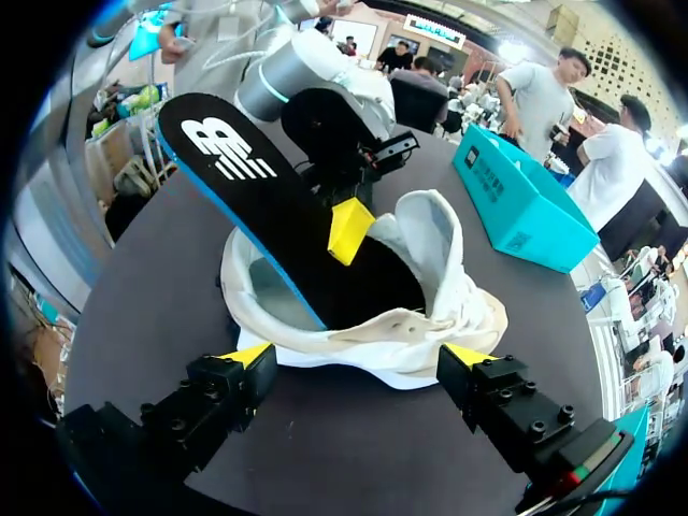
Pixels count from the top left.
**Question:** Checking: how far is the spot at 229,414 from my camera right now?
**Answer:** 5.3 centimeters

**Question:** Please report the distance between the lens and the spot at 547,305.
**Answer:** 31.7 centimeters

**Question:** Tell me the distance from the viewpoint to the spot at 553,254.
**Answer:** 35.4 centimeters

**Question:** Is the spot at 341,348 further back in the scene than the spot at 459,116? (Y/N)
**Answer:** N

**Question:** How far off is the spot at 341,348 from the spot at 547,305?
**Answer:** 41.7 centimeters

